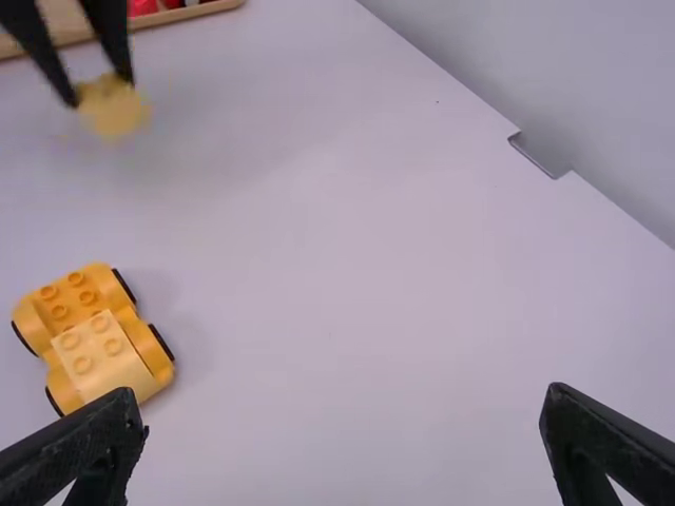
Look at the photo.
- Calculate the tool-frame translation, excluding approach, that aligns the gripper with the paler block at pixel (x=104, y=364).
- Go 4.7 inches left and 2.6 inches down.
